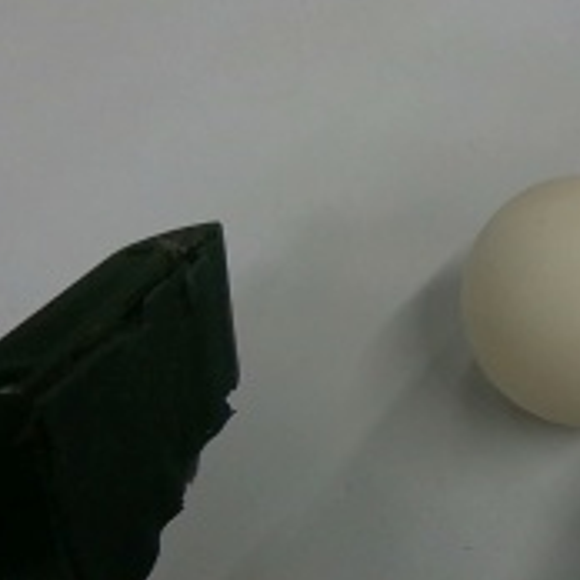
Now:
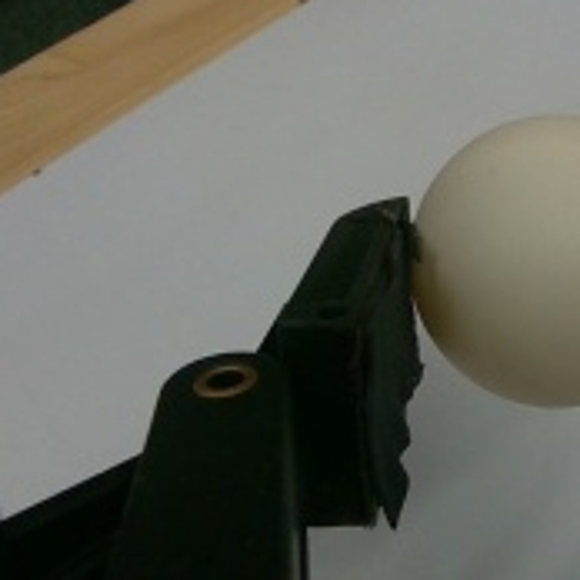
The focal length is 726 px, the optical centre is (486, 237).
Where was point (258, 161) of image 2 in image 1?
[69, 124]
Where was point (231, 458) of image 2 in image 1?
on the gripper
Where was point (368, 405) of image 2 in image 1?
on the gripper
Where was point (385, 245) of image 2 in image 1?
on the gripper
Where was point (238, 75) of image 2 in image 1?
out of view
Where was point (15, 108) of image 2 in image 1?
out of view
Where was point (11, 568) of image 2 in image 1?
on the gripper
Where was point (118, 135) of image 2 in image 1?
out of view
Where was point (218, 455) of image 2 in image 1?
on the gripper
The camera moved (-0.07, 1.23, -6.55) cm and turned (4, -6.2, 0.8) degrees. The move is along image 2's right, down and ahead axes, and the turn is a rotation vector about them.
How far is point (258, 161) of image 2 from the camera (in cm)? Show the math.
Same point in image 1: (69, 124)
Lens distortion: small
With the camera's turn undone = (69, 124) rotated by (-4, 6.2, -0.8) degrees = (169, 185)
Parallax in x = 169 - 258 = -89 px
Pixels from centre = 169 - 486 = -317 px
Depth = (focal length * move right - pixels from centre * move ahead) / parallax = (726 * (-0.07) - (-317) * (-6.55)) / (-89) = (-50.82 - 2076.35) / (-89) = -2127.17 / (-89) = 23.9 cm
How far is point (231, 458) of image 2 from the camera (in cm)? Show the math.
Same point in image 1: it moves with the camera, so can't triangulate
Estimated depth ~ 6.1 cm
